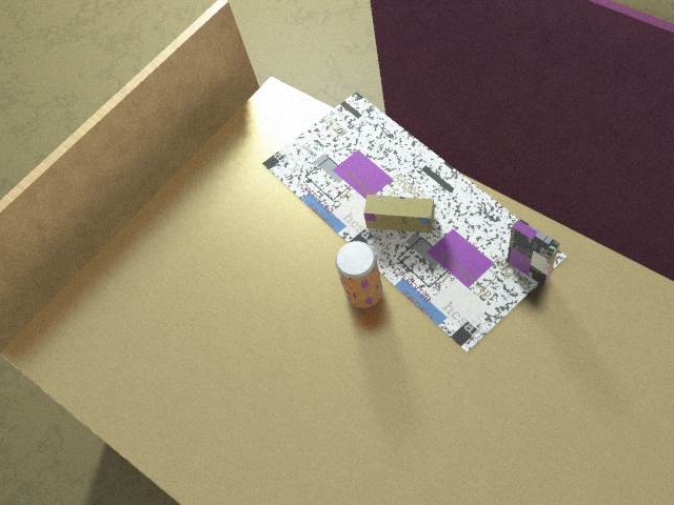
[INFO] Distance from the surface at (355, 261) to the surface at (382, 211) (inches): 6 inches
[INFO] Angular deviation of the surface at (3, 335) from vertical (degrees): 0 deg
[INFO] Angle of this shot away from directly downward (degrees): 30 deg
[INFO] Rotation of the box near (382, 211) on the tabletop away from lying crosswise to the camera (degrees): 10 deg
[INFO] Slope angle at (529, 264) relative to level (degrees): 90 deg
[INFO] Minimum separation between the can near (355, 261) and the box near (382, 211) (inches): 4 inches
